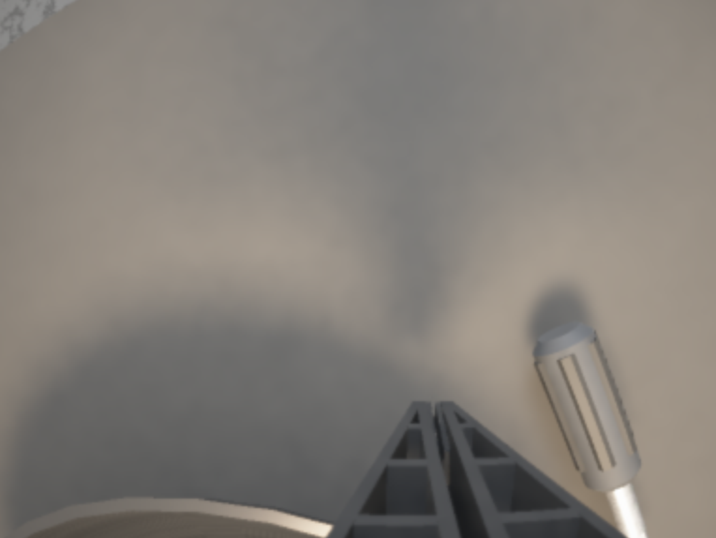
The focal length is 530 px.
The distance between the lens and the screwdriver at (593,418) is 5 in.
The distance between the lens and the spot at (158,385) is 6 in.
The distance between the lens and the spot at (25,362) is 6 in.
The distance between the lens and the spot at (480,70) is 6 in.
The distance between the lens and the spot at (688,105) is 6 in.
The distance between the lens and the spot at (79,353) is 6 in.
